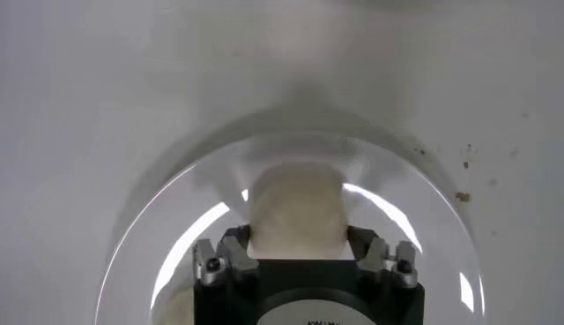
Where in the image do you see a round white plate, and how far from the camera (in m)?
(141,238), 0.216 m

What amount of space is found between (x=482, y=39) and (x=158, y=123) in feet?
0.957

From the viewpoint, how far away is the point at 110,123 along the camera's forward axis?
231mm

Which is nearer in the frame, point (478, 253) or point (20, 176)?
point (20, 176)

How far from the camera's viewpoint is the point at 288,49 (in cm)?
24.0

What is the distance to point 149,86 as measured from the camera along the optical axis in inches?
9.14

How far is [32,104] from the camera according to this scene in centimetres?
22.5

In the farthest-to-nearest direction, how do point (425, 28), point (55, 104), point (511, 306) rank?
point (511, 306) → point (425, 28) → point (55, 104)

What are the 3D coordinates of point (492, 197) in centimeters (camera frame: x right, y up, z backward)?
(19.4, -3.1, -26.8)

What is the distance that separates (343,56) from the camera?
9.65 inches

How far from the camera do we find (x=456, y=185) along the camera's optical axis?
26.3 cm

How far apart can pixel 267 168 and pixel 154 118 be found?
10.1 cm

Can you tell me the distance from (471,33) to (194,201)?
27.9cm

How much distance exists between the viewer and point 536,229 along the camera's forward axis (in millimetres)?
275

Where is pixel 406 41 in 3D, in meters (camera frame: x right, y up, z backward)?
(0.106, 0.106, -0.249)

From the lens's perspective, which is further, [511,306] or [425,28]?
[511,306]

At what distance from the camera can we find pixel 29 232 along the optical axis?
231 mm

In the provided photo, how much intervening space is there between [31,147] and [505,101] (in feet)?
1.337
